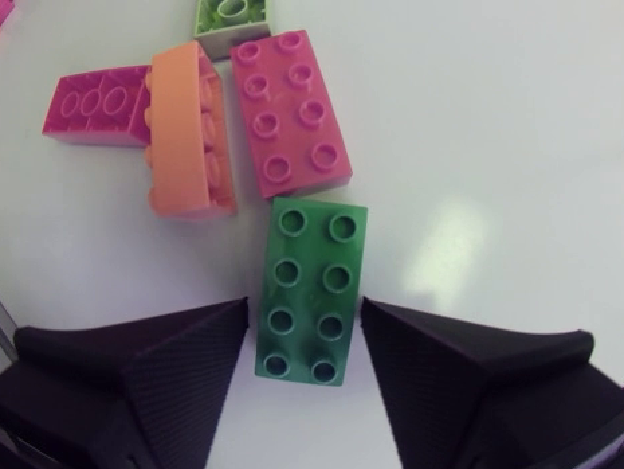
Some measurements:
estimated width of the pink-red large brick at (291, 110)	3.1 centimetres.
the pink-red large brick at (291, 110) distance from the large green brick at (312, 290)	6.2 centimetres.
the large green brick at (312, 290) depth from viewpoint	10.1 centimetres.
